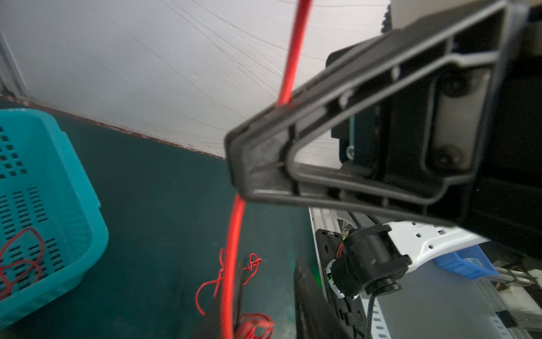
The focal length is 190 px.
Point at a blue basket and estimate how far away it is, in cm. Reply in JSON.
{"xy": [49, 201], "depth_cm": 29.3}
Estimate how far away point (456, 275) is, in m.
0.55
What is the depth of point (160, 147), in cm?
44.9
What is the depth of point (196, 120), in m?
0.50
